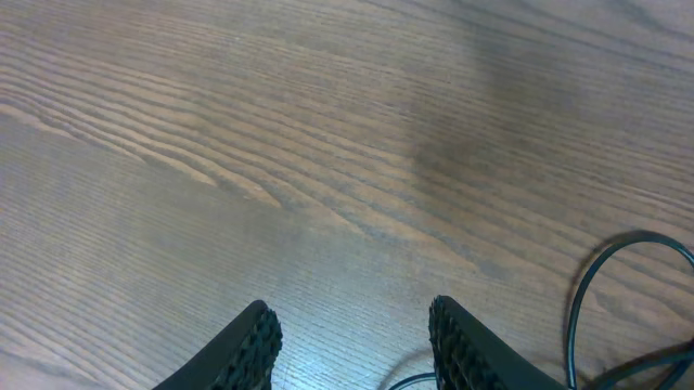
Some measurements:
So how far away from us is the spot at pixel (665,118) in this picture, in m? 0.26 m
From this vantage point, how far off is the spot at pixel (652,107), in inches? 10 in
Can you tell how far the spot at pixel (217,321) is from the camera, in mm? 277 mm
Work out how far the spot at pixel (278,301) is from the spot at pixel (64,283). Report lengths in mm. 195 mm
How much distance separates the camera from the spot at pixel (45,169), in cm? 33 cm
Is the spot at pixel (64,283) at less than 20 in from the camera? Yes
